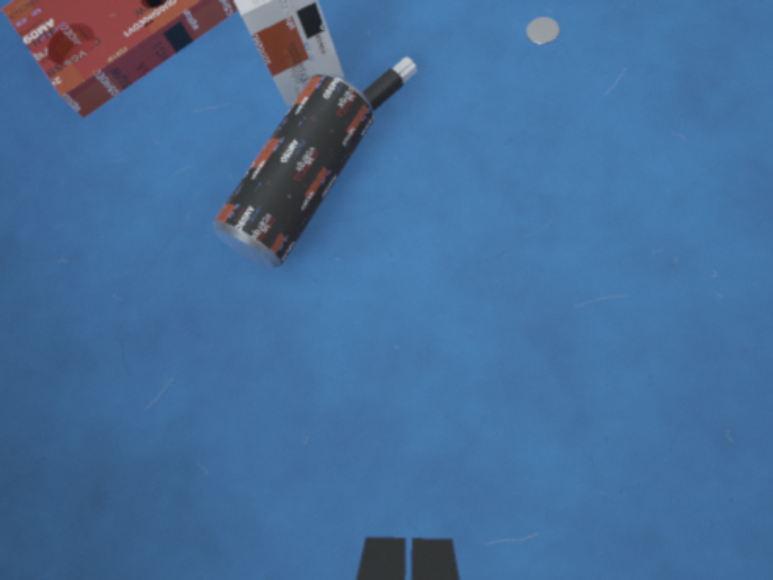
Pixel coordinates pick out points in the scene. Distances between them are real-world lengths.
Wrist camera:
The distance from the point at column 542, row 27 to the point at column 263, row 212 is 10.2 in.
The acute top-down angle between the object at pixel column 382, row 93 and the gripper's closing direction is 44°.
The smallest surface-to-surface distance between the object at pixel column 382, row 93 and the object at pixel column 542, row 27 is 3.5 in.
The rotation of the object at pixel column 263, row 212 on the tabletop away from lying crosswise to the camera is 60°.
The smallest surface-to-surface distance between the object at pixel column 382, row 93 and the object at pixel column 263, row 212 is 0.2 in.
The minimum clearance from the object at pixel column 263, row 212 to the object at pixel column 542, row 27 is 5.3 in.
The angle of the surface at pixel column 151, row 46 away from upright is 1°.
